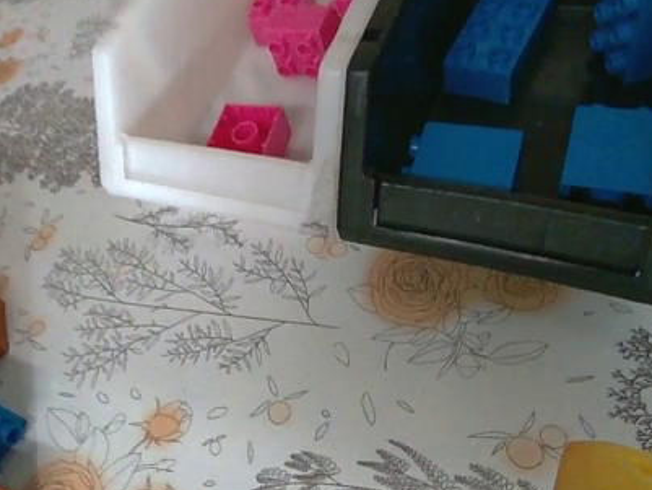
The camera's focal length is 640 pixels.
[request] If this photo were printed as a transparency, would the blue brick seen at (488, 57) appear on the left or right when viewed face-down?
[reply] left
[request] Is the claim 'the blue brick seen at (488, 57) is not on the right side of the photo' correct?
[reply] no
